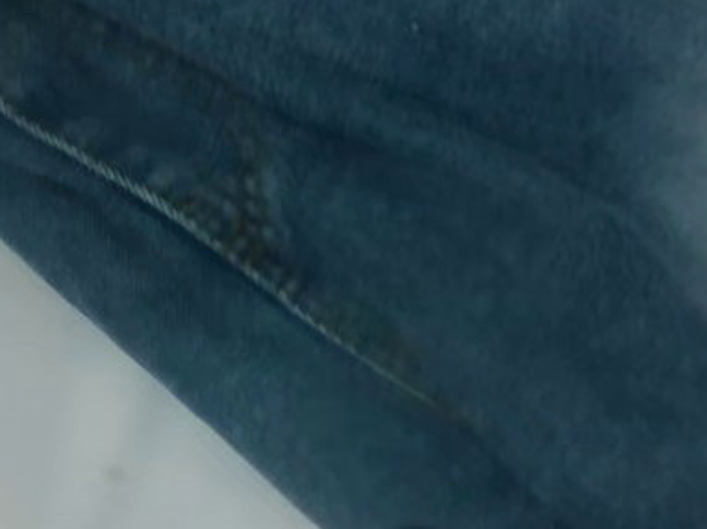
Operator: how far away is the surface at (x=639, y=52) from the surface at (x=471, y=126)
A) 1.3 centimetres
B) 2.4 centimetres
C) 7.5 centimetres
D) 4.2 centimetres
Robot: D
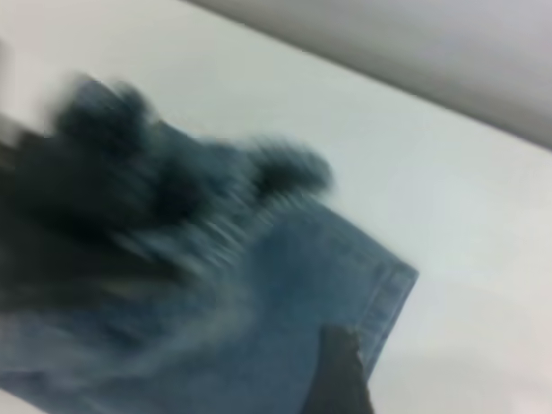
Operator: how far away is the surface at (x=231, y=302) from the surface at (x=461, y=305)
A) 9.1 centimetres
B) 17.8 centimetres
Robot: B
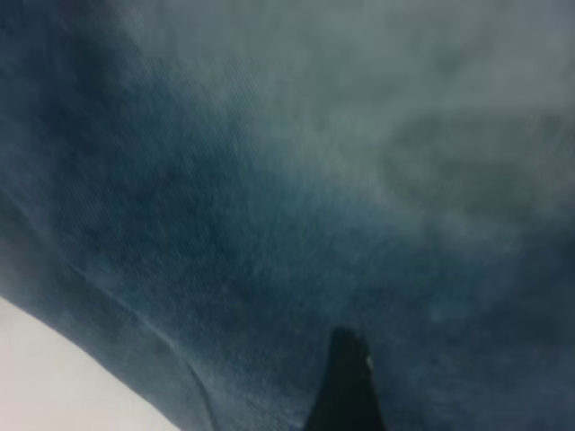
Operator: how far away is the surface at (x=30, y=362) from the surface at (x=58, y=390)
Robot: 1.4 centimetres
